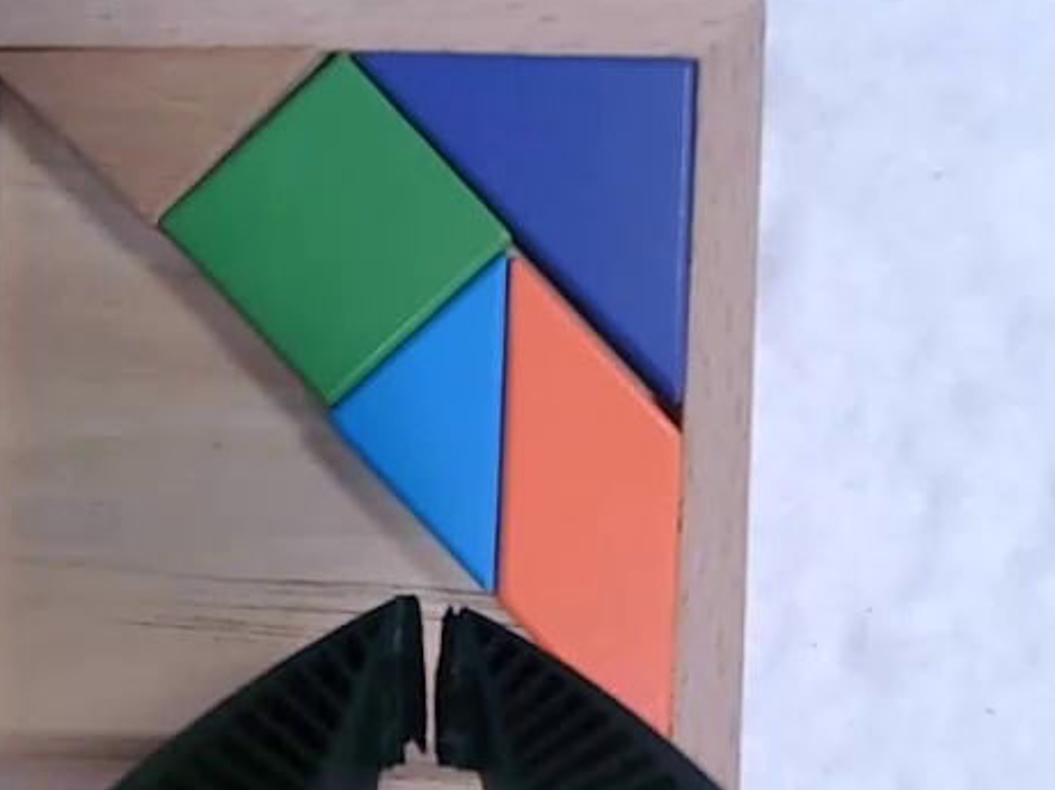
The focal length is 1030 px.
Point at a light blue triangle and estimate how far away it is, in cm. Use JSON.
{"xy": [433, 420], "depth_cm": 14.1}
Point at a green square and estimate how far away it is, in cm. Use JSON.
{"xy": [339, 225], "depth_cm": 14.1}
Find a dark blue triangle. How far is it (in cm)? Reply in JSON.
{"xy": [577, 170], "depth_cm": 14.1}
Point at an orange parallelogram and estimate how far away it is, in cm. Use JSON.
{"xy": [593, 491], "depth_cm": 14.2}
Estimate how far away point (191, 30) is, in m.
0.142
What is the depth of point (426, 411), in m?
0.141
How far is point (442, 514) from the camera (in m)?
0.142
